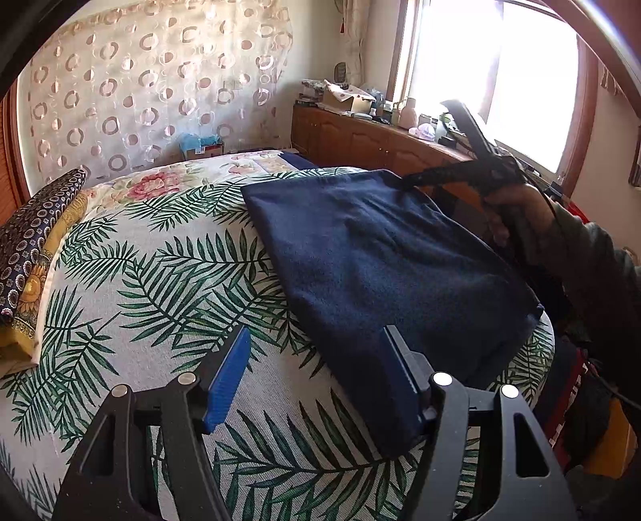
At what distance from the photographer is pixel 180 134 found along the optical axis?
1465 millimetres

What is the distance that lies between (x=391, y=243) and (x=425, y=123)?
4.808 ft

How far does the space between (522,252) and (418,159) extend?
3.789ft

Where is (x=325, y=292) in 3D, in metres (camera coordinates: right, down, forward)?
(0.009, 0.018, 0.201)

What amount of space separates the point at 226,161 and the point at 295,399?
4.186 ft

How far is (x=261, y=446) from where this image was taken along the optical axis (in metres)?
0.120

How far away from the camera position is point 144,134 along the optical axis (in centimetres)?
128.8

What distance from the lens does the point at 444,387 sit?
64 millimetres

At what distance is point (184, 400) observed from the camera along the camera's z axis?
0.062 meters

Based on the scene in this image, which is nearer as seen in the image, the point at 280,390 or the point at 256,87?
the point at 280,390

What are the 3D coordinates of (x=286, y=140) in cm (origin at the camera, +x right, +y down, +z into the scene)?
(-25.4, -116.3, 200.8)

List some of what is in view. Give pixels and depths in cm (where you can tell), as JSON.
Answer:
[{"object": "folded navy cloth", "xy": [385, 261], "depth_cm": 23.2}, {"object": "bed", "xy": [160, 281], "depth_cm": 20.1}, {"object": "dark grey-green sleeve", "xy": [597, 273]}]

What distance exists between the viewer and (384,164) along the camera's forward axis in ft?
4.464

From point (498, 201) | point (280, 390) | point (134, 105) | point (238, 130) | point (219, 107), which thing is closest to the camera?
point (280, 390)

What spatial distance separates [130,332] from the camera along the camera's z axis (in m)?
0.157

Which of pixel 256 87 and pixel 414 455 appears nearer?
pixel 414 455

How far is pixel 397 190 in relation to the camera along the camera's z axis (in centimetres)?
34.1

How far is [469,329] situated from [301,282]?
0.149 m
